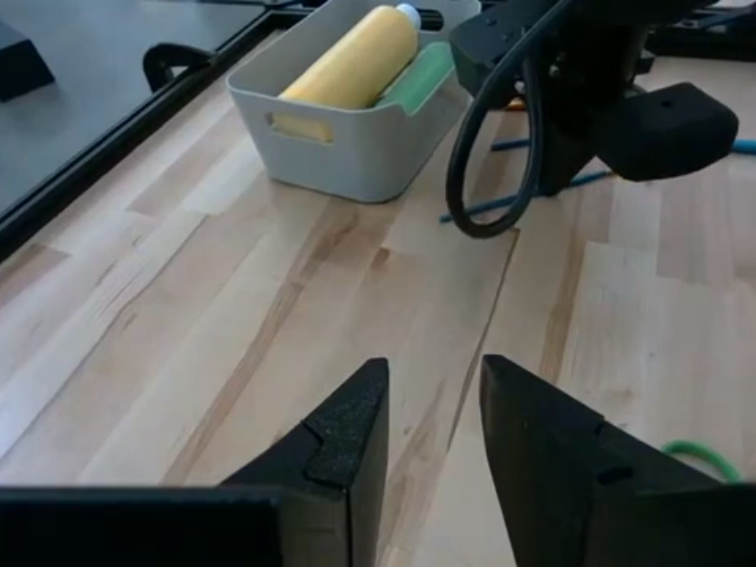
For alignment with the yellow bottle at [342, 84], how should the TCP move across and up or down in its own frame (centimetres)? left 4.4 centimetres, up 6.8 centimetres
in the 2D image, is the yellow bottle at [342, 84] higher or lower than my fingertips higher
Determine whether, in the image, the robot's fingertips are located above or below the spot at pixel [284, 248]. below
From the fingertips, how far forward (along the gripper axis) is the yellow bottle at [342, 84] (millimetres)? 298 millimetres
